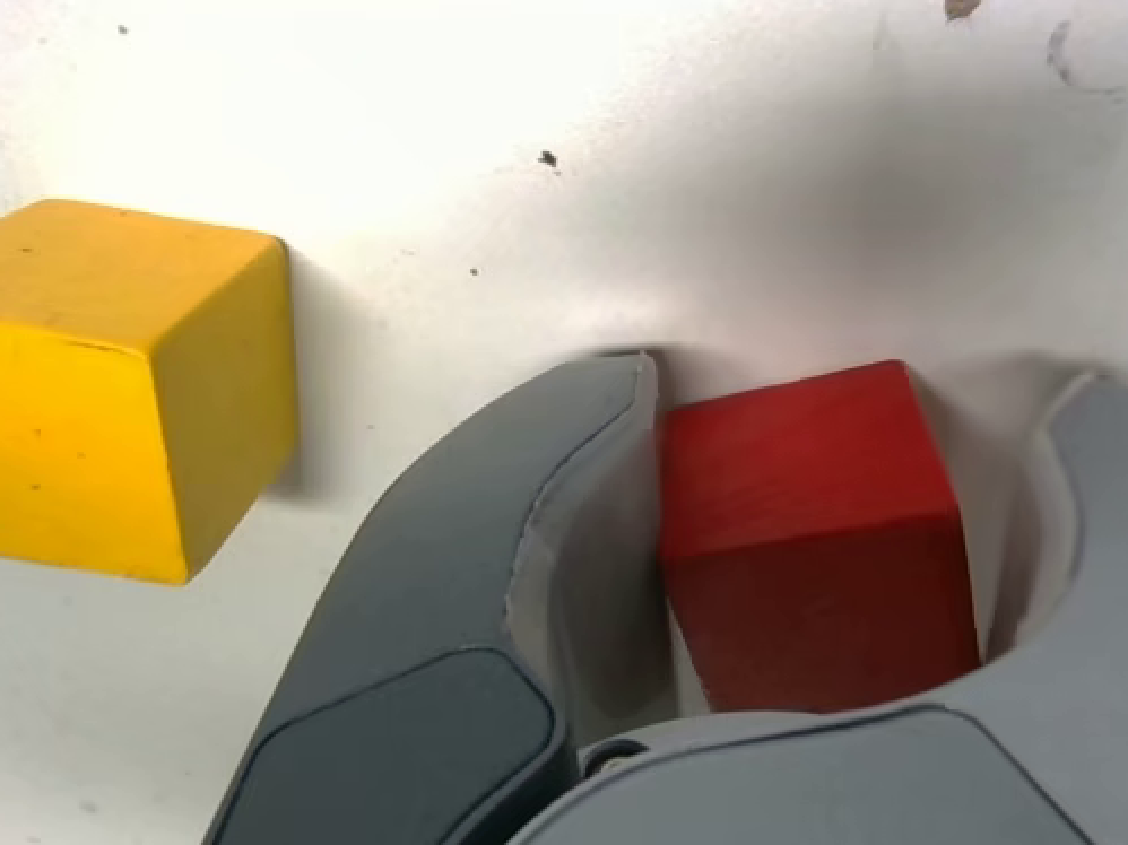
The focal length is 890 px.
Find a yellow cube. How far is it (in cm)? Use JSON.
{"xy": [100, 380], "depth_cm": 10.9}
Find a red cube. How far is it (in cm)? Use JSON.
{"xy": [814, 527], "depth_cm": 11.3}
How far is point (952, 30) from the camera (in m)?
0.12
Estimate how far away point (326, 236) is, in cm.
13.8
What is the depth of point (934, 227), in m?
0.13
